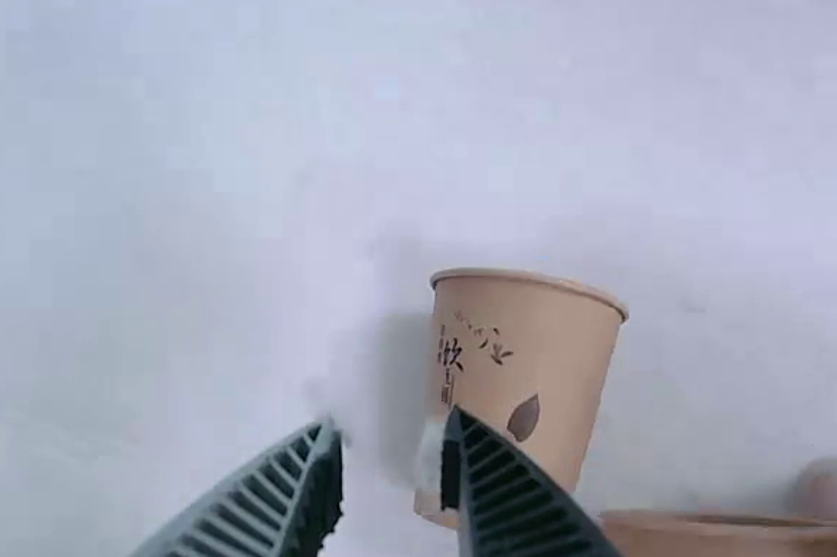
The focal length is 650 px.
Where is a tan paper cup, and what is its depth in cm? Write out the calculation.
Position in the image: (524, 339)
Edges: (428, 393), (596, 407)
Size in pixels = sqrt((596 - 428)^2 + (407 - 393)^2) = 169 px
Real size: about 5.6 cm
Depth = focal length * real size / size in pixels = 650 * 5.6 / 169 = 21.5 cm
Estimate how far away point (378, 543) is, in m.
0.27
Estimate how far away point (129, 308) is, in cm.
29.7
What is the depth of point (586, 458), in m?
0.27
